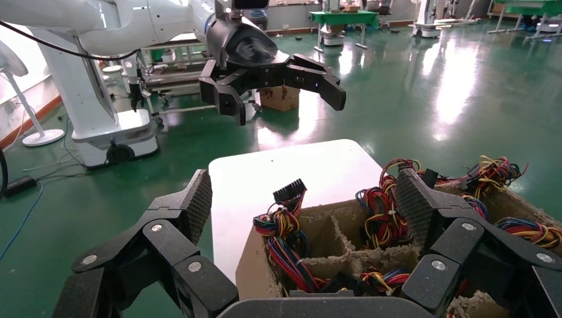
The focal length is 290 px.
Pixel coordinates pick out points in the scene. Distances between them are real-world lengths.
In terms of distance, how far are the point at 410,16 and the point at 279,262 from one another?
695.5cm

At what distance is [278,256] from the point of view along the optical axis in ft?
1.09

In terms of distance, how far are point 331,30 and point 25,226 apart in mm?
4975

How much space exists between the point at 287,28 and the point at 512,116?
13.963 feet

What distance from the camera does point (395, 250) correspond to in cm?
37.8

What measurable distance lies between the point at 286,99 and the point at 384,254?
255.0cm

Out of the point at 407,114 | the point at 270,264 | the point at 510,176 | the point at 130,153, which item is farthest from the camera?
the point at 407,114

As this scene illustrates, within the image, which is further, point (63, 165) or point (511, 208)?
point (63, 165)

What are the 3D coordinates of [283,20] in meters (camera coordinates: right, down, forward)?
(0.022, -2.745, 5.565)

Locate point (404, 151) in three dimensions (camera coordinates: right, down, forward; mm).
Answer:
(939, -83, 2225)

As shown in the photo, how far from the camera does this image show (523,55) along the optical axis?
4.40 meters

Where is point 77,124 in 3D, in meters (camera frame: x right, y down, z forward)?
(-1.280, -0.233, 1.788)

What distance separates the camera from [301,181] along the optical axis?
0.42 m

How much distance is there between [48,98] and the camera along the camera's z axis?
305.6 centimetres

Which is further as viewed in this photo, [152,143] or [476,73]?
[476,73]

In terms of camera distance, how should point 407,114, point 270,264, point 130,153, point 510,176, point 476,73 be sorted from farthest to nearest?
point 476,73 → point 407,114 → point 130,153 → point 510,176 → point 270,264

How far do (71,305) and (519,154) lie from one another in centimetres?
280.8

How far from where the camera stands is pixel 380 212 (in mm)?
419

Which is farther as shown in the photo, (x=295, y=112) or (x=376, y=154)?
(x=295, y=112)

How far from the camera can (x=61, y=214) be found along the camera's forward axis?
167.1 centimetres

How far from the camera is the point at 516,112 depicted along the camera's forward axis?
108.74 inches

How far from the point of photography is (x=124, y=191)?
1855mm

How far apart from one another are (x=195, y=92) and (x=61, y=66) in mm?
1609
